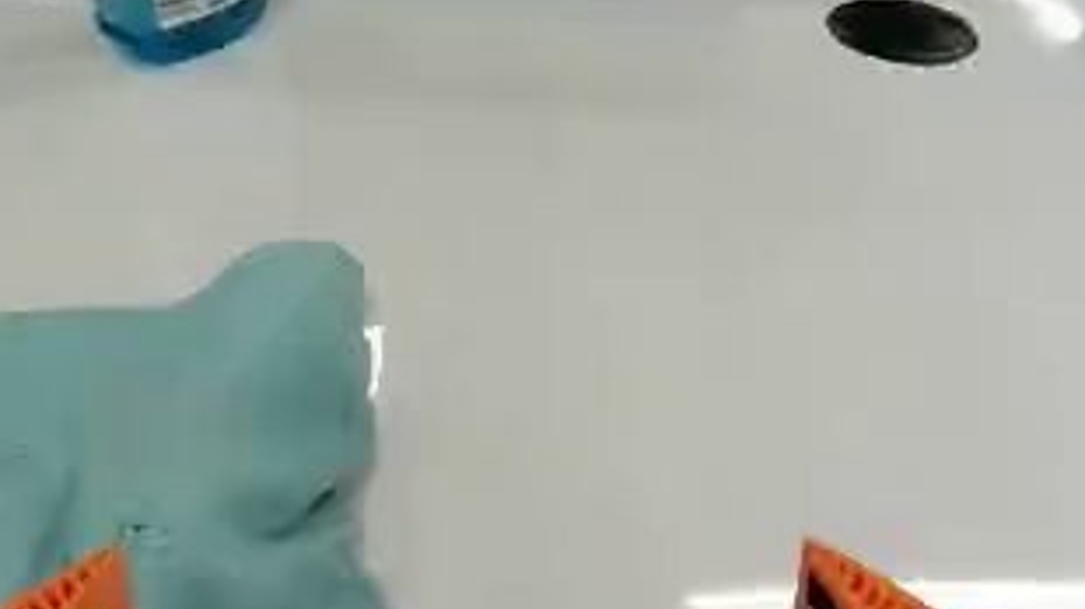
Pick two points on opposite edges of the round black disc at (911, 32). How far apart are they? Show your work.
Actual size ≈ 8.9 cm
Edges: (827, 20), (973, 41)
Size in the image = √((973 − 827)² + (41 − 20)²) = 148 px
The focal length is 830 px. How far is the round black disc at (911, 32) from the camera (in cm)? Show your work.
Distance from the camera = focal length × actual size / size in the image = 830 × 8.9 / 148 = 49.9 cm
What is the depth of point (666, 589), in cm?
26.9
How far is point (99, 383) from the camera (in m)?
0.29
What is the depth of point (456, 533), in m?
0.28
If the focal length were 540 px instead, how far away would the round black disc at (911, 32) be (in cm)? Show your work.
Distance from the camera = focal length × actual size / size in the image = 540 × 8.9 / 148 = 32.5 cm
